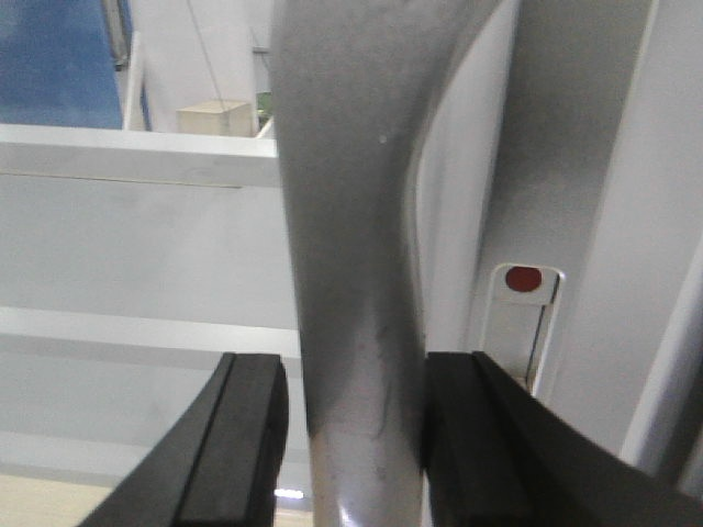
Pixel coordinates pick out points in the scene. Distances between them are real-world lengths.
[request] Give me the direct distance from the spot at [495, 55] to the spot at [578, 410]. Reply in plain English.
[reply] The Euclidean distance from the spot at [495, 55] to the spot at [578, 410] measures 140 mm.
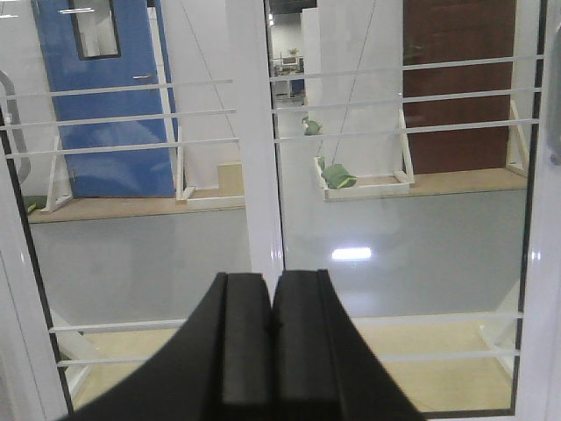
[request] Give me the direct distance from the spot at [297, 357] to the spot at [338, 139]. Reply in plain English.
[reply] The Euclidean distance from the spot at [297, 357] to the spot at [338, 139] measures 1018 mm.
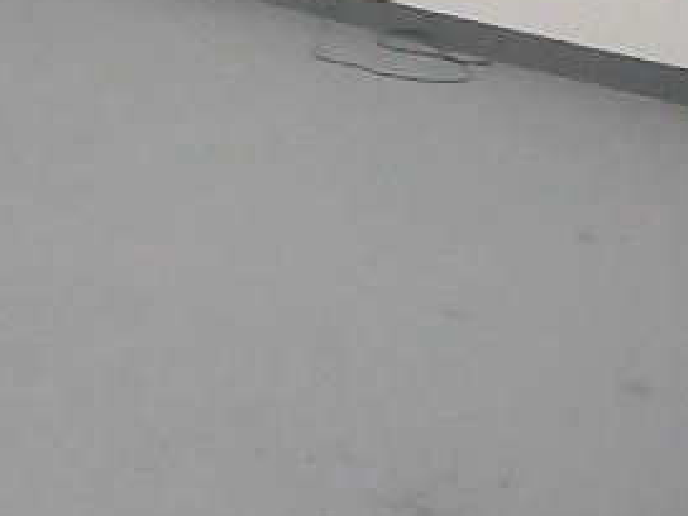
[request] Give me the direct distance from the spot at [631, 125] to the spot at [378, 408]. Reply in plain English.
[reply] The Euclidean distance from the spot at [631, 125] to the spot at [378, 408] measures 1670 mm.
